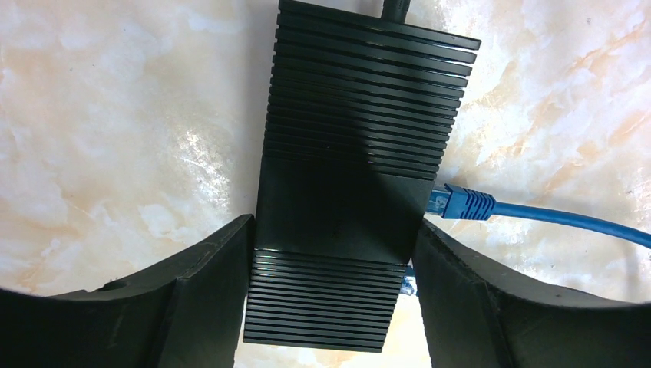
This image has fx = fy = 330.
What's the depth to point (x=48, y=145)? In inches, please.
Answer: 5.3 inches.
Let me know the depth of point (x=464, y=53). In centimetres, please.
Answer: 10.6 centimetres.
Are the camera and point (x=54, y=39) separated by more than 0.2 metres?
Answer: No.
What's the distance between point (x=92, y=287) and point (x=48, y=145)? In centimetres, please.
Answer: 7.4 centimetres.
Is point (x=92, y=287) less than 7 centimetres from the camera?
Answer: No.
